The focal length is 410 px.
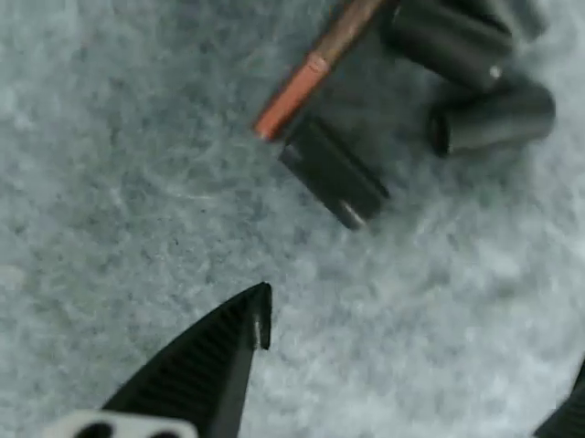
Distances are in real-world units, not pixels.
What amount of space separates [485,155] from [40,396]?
0.571 feet

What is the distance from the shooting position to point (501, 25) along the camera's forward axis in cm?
12.2

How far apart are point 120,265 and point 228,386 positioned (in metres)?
0.07

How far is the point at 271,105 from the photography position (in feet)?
0.42

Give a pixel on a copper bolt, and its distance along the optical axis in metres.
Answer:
(315, 64), 0.124 metres

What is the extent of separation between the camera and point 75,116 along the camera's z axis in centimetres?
13.2

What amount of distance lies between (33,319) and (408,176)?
135 millimetres

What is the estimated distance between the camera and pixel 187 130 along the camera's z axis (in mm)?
134

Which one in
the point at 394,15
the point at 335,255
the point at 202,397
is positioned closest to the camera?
the point at 202,397

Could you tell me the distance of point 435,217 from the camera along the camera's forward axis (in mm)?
143

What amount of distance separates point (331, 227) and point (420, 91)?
0.05 metres

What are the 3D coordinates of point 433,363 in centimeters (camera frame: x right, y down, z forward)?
(4.7, 5.2, 15.0)

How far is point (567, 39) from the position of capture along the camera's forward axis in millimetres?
137

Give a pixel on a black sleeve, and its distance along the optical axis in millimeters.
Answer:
[334, 173], 125 millimeters

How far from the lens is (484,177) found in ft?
0.47

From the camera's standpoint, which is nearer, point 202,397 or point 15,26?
point 202,397

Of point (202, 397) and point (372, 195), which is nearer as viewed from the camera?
point (202, 397)

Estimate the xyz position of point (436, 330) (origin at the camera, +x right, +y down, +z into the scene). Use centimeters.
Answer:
(4.8, 4.0, 14.8)

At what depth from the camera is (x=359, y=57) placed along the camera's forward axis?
133 millimetres
